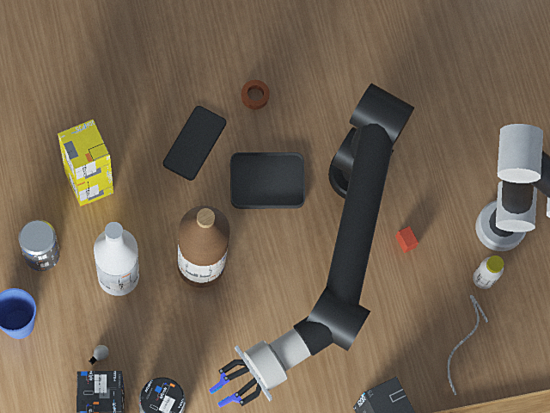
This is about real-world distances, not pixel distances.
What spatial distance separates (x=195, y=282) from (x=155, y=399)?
272 millimetres

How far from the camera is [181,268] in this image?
9.126ft

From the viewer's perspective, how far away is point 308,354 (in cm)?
258.3

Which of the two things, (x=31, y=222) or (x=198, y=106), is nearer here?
(x=31, y=222)

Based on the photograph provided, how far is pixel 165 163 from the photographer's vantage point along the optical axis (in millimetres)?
2896

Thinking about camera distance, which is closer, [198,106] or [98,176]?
[98,176]

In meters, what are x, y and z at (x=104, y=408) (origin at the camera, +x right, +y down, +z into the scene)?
(-0.286, 0.338, 2.562)

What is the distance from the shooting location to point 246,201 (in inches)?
113.81

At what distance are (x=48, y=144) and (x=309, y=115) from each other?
50.3 cm

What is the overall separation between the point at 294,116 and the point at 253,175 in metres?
0.15

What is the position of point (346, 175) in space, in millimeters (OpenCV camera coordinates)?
(134, -59, 2860)

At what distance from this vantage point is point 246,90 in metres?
2.94

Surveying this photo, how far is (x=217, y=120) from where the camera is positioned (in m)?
2.93

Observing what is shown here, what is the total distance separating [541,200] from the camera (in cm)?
293.7

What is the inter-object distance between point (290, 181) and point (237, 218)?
0.407 ft

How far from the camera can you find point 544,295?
2882mm

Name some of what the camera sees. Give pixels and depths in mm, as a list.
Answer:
- bottle [117, 260]: 2625 mm
- phone [194, 143]: 2912 mm

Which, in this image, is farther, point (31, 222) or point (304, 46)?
point (304, 46)
